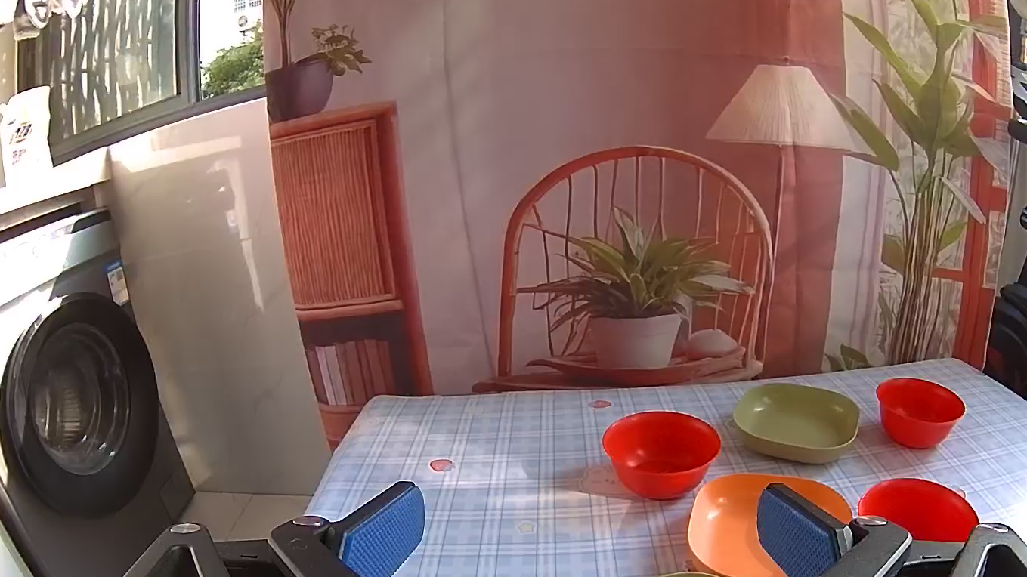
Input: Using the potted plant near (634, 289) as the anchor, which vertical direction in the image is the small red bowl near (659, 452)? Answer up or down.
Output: Down
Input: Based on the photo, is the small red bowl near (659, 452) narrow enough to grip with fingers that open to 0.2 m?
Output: Yes
